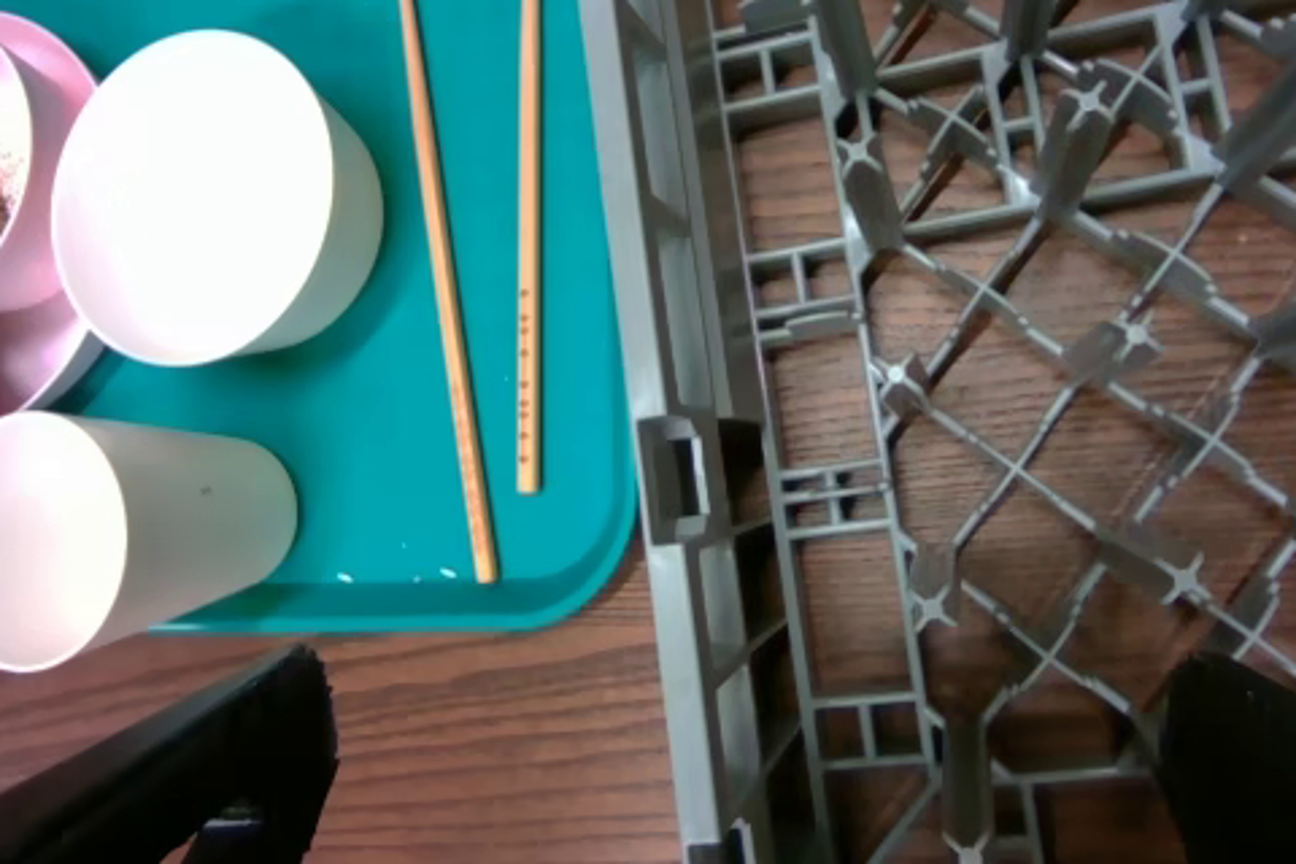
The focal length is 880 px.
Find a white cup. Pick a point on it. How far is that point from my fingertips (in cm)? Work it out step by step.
Where the fingertips would meet: pixel (743, 696), depth ≈ 9.5 cm
White cup: pixel (109, 522), depth ≈ 25.7 cm
Forward = object depth - fingertip depth = 25.7 - 9.5 = 16.2 cm
Right of the fingertips ≈ -18.8 cm
Down from the fingertips ≈ 0.9 cm
Distance = √(forward² + right² + down²) = √(16.2² + (-18.8)² + 0.9²) = 24.8 cm
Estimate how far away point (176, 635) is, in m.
0.349
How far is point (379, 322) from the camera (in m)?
0.337
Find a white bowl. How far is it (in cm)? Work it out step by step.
Position in the image: (217, 201)
Edges: (98, 94), (315, 330)
Size in pixels = √((315 - 98)² + (330 - 94)²) = 321 px
Real size ≈ 11.8 cm
Depth = focal length × real size / size in pixels = 880 × 11.8 / 321 = 32.3 cm
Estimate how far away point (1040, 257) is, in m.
0.283
